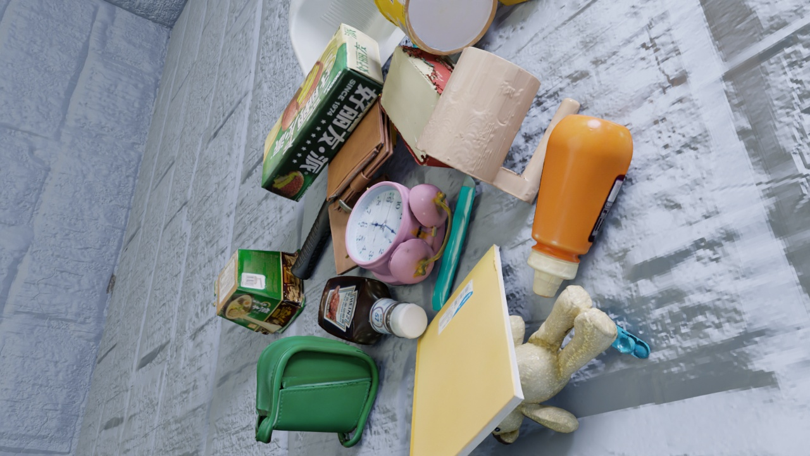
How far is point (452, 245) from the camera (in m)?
0.61
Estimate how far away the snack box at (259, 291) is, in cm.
91.9
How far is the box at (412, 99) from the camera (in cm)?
66.1
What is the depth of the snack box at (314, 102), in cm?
81.8
